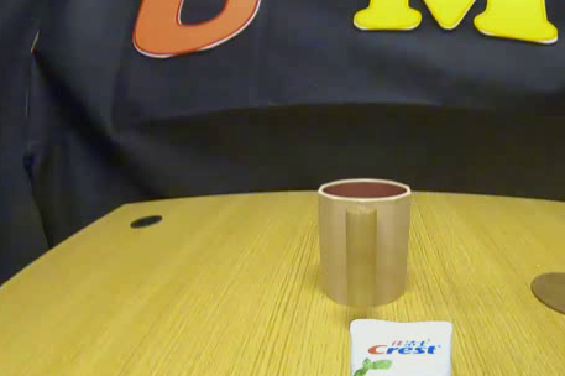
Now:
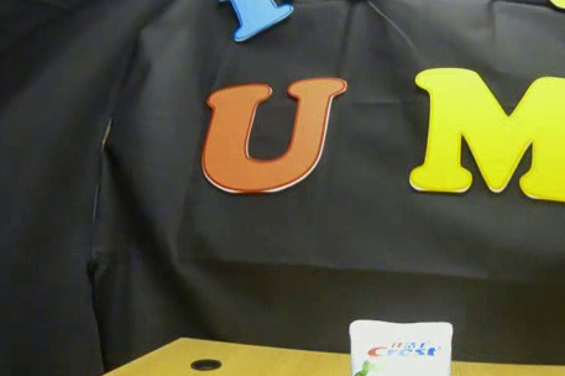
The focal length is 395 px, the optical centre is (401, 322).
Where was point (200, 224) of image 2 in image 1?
[133, 91]
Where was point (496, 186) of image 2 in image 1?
[447, 23]
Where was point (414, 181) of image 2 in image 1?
[358, 21]
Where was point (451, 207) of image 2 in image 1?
[399, 42]
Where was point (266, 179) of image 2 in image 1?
[199, 39]
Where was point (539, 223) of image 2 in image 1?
[496, 57]
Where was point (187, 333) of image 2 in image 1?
[127, 195]
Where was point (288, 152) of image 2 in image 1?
[222, 13]
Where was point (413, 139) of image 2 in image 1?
out of view
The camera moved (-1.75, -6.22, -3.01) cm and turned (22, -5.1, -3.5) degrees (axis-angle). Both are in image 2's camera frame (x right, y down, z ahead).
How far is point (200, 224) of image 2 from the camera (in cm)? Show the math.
In image 1: (133, 91)
Lens distortion: too large to triangulate
Depth by eye: about 68.2 cm
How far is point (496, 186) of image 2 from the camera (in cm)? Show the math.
In image 1: (447, 23)
Lens distortion: too large to triangulate
Depth by eye: about 68.1 cm
